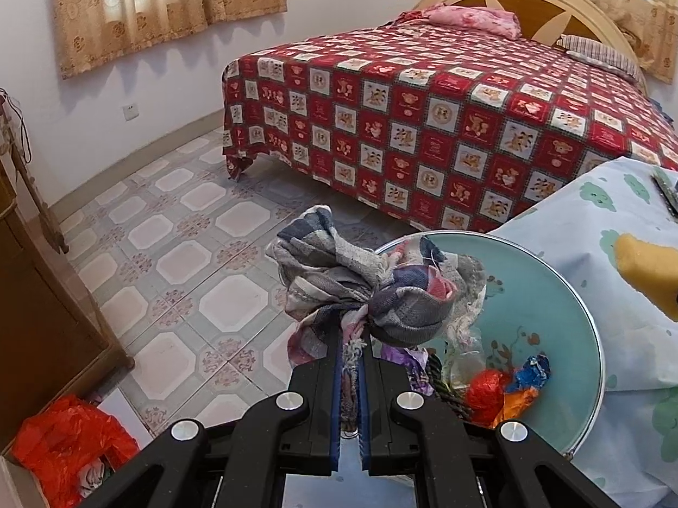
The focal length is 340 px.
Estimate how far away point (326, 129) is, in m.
1.012
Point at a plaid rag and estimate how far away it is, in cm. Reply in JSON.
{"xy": [400, 292], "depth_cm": 11.3}
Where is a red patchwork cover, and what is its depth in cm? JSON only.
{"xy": [435, 126], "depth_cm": 77.6}
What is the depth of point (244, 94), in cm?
115.5
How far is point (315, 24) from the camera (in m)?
2.221
